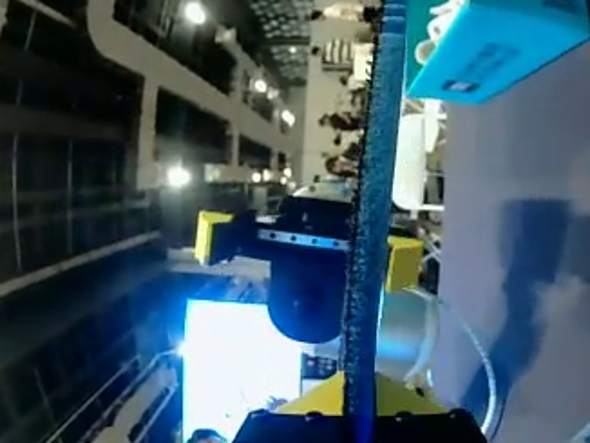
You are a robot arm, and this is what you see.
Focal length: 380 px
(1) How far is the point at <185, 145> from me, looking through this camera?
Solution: 769.4cm
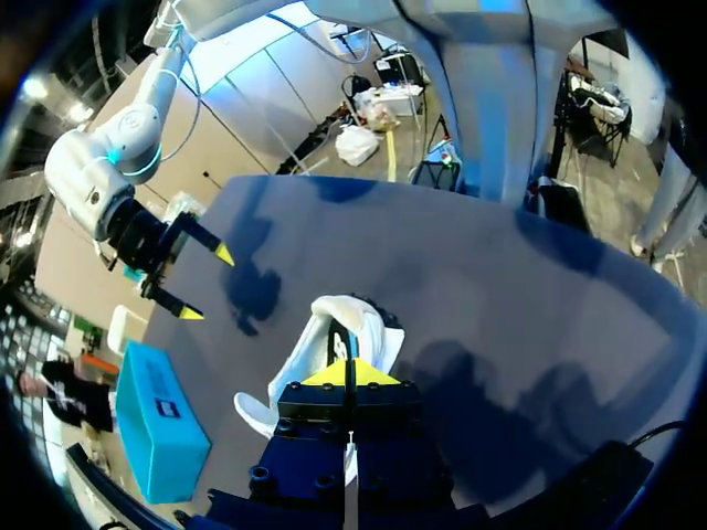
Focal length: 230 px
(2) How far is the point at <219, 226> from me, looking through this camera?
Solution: 65.4cm
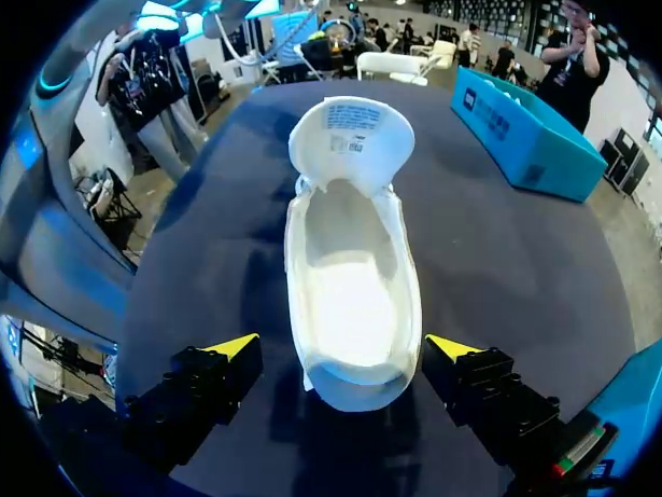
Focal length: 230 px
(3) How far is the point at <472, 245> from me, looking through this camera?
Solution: 24.9cm
